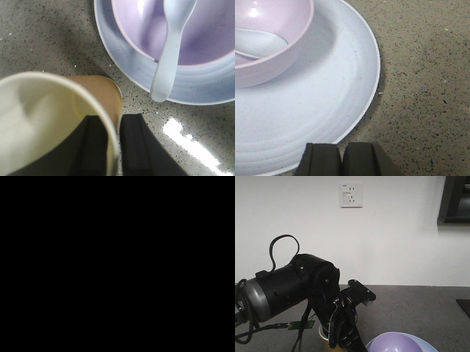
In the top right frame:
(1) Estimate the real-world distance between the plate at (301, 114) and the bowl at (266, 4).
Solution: Measured in 3D, the distance from the plate at (301, 114) to the bowl at (266, 4) is 0.122 metres.
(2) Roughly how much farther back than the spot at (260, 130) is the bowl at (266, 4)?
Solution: Relative to the spot at (260, 130), the bowl at (266, 4) is further back by 0.054 metres.
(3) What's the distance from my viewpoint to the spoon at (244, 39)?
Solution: Measured from the camera, the spoon at (244, 39) is 0.276 metres away.
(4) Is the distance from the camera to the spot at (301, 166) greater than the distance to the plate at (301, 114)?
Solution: No
